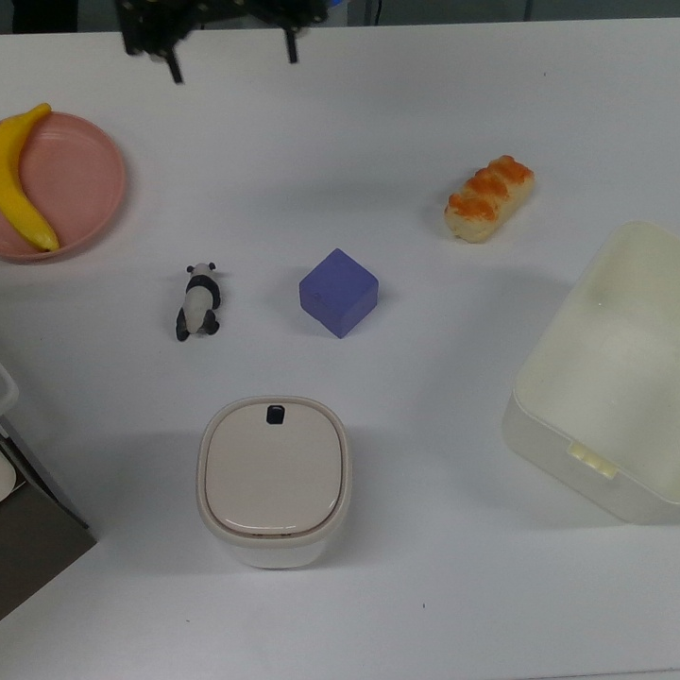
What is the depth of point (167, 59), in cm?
64.7
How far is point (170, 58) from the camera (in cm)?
64.6
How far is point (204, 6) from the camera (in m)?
0.588
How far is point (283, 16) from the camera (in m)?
0.623
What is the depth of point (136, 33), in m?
0.611
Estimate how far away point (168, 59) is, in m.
0.647
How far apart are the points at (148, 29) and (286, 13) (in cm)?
10.4
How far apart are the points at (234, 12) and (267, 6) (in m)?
0.025
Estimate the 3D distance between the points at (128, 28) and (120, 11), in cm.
1.8
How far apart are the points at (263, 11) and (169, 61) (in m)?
0.090
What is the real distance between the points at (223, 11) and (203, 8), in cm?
2.3
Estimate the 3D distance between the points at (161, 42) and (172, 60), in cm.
2.4
